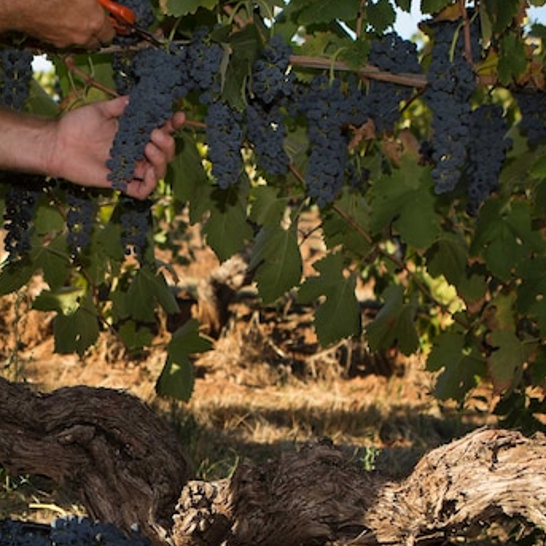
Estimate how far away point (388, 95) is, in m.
2.742
